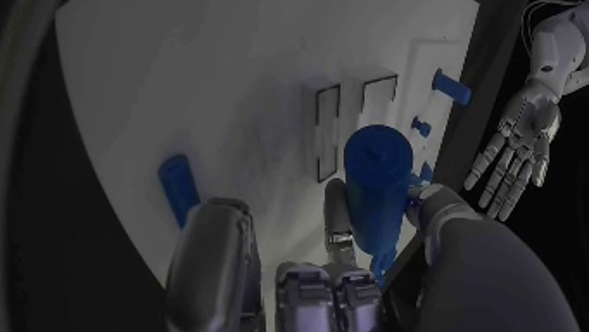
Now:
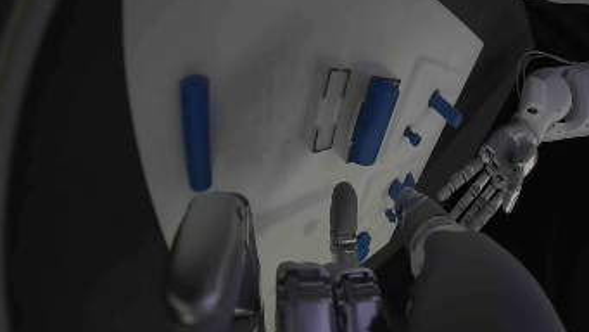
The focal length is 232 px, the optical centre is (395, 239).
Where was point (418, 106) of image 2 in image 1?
[422, 93]
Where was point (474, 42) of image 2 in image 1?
[468, 6]
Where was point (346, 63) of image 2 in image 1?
[333, 78]
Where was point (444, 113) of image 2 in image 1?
[451, 91]
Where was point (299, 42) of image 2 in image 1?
[276, 75]
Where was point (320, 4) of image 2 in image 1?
[289, 25]
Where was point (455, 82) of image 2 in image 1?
[456, 55]
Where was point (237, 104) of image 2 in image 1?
[225, 166]
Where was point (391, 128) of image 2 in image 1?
[396, 126]
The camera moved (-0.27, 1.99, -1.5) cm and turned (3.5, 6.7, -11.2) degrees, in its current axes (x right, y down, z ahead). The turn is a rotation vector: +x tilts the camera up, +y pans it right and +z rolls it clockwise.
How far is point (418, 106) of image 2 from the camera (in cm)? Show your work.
In image 1: (422, 93)
Lens distortion: too large to triangulate
Depth by eye ≈ 27.5 cm
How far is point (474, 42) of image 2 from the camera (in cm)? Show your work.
In image 1: (468, 6)
Lens distortion: too large to triangulate
Depth by eye ≈ 28.0 cm
